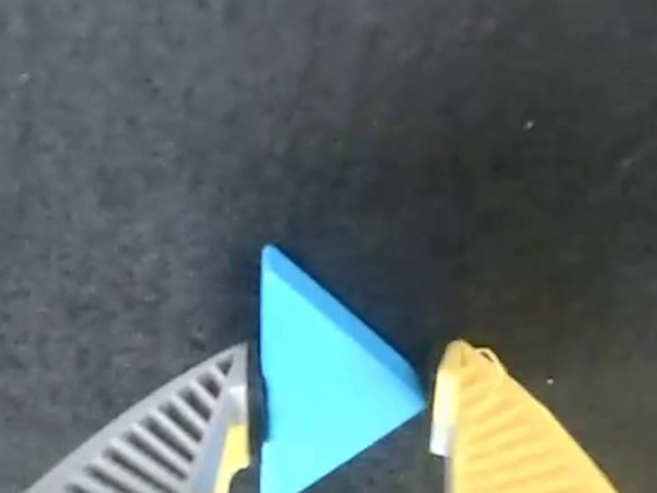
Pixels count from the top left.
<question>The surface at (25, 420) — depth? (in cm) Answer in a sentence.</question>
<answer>Seen from the camera, the surface at (25, 420) lies at a depth of 11 cm.</answer>
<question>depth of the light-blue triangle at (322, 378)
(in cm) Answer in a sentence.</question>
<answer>The camera is separated from the light-blue triangle at (322, 378) by 10 cm.</answer>
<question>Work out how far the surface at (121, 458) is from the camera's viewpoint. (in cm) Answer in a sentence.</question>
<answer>Seen from the camera, the surface at (121, 458) lies at a depth of 9 cm.</answer>
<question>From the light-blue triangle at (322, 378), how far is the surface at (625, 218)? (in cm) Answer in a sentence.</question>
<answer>The real-world distance between the light-blue triangle at (322, 378) and the surface at (625, 218) is approximately 4 cm.</answer>
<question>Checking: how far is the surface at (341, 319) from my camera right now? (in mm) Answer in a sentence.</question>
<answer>The distance between the lens and the surface at (341, 319) is 98 mm.</answer>
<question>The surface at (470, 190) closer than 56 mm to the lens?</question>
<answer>no</answer>
